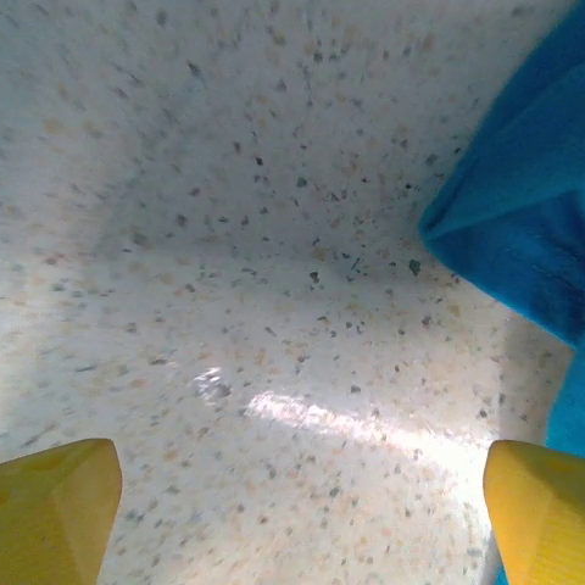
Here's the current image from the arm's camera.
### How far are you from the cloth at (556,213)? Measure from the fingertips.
9.1 centimeters.

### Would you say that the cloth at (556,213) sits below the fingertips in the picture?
No.

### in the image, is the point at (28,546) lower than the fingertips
Yes.

